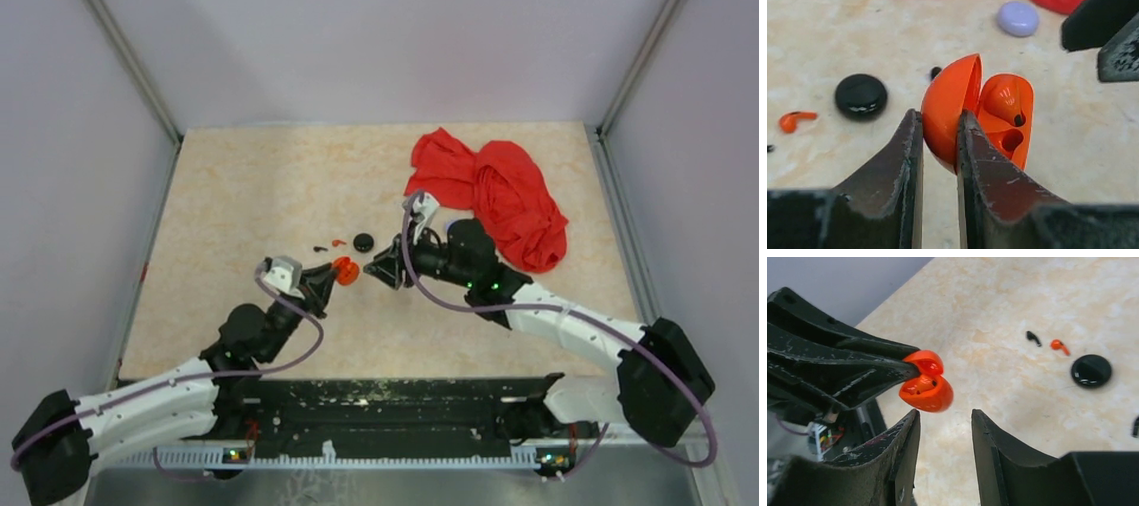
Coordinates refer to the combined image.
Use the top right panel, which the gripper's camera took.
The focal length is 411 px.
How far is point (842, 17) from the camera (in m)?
0.463
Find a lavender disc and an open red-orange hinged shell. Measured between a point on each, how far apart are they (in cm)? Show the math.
Lavender disc: pixel (1019, 18), depth: about 47.7 cm
Open red-orange hinged shell: pixel (989, 110), depth: about 15.4 cm
Gap across the image: about 10.4 cm
Depth gap = 47.7 - 15.4 = 32.3 cm
Total distance = sqrt(gap across the image^2 + depth gap^2) = sqrt(10.4^2 + 32.3^2) = 33.9 cm
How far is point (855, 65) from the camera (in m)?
0.416
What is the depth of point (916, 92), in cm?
40.3
